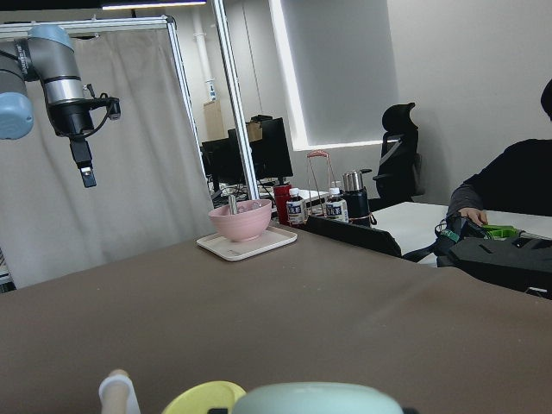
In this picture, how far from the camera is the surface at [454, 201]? About 1.42 meters from the camera.
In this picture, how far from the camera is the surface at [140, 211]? About 1.84 meters from the camera.
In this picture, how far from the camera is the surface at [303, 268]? About 0.89 meters from the camera.
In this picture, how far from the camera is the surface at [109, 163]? About 1.78 meters from the camera.
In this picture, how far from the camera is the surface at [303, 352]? About 0.56 meters from the camera.
